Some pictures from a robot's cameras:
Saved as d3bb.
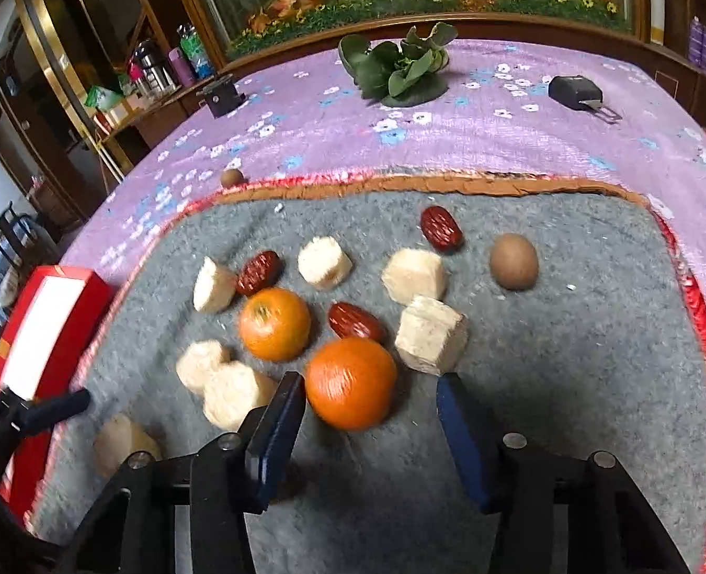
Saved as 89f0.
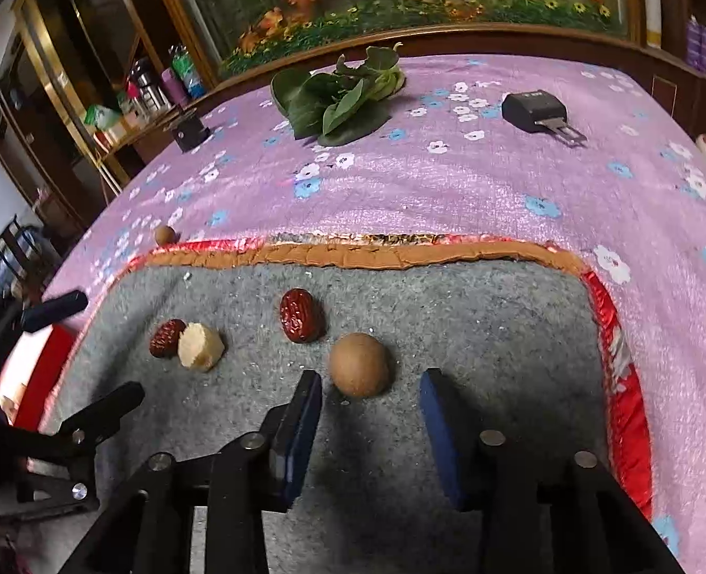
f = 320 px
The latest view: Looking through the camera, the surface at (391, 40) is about 0.902 metres away.
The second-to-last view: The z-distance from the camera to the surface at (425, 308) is 0.119 metres.
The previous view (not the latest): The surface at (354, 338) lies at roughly 0.118 metres from the camera.
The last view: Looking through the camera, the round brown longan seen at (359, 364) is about 0.116 metres away.
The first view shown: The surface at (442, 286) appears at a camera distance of 0.141 metres.
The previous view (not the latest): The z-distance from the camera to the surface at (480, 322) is 0.135 metres.
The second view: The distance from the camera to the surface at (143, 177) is 0.491 metres.
